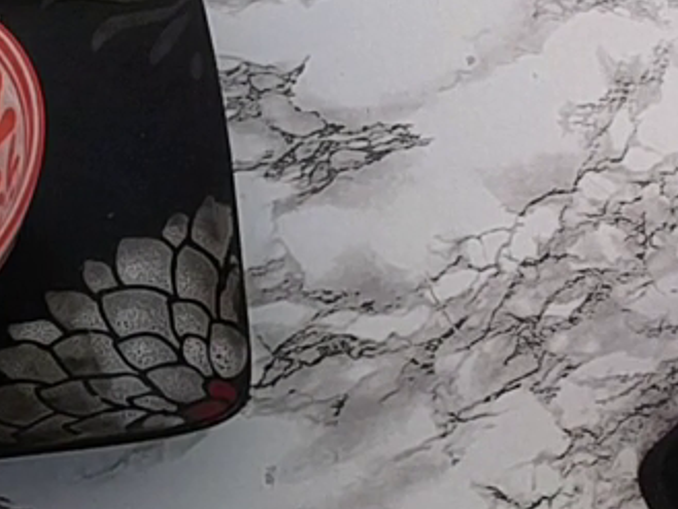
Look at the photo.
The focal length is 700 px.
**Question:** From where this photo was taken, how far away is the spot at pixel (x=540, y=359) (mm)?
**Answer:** 249 millimetres from the camera.

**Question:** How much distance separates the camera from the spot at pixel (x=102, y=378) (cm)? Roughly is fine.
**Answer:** Around 18 centimetres.

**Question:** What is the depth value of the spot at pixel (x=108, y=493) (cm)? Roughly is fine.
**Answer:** Around 19 centimetres.

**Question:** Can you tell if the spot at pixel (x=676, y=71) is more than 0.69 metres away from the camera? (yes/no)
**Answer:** No.

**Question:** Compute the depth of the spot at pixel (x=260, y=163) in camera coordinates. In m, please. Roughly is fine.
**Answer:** The spot at pixel (x=260, y=163) sits about 0.25 metres away.

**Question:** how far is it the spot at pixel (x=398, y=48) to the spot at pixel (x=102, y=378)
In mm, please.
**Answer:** Best guess: 188 millimetres.

